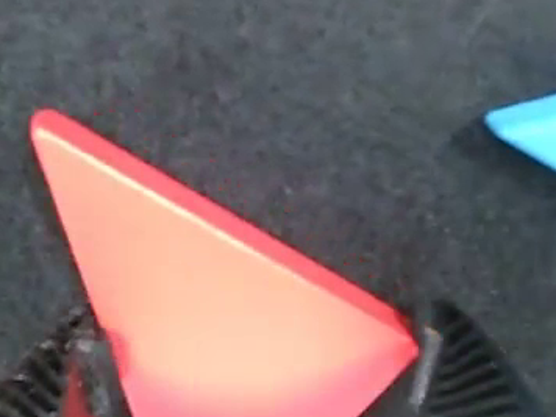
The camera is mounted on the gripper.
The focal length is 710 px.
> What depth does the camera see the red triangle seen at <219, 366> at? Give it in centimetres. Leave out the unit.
11.7
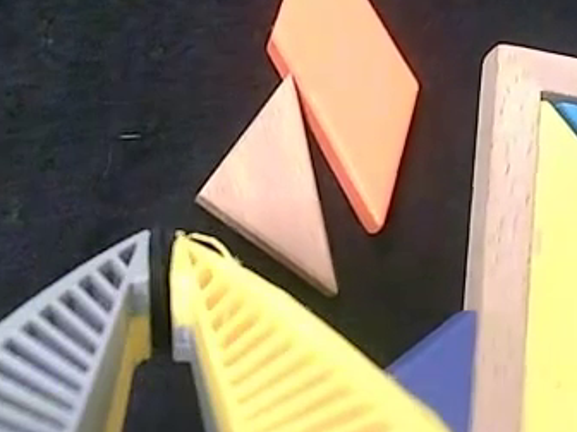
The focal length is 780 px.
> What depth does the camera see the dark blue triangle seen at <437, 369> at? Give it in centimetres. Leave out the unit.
16.1
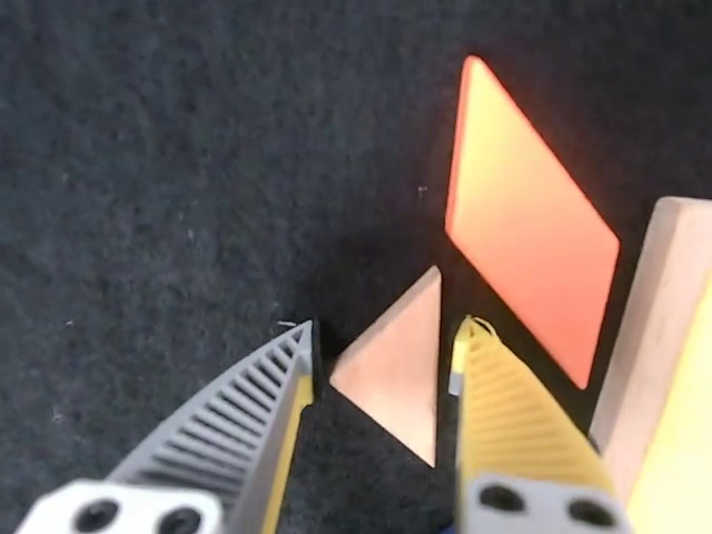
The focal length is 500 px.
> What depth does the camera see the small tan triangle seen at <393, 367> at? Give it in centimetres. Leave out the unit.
11.4
